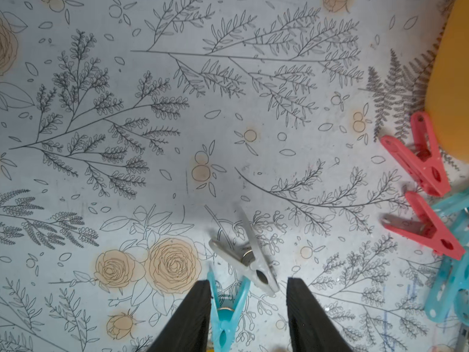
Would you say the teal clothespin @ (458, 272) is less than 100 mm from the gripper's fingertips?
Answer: No.
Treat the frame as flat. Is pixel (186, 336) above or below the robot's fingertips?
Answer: Below.
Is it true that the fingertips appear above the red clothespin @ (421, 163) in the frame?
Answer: No.
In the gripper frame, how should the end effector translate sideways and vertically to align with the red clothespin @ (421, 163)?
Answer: Right by 119 mm and up by 31 mm.
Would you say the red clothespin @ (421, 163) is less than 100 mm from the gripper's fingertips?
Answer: No.
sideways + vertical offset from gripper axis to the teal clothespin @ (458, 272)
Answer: Right by 149 mm and down by 35 mm.
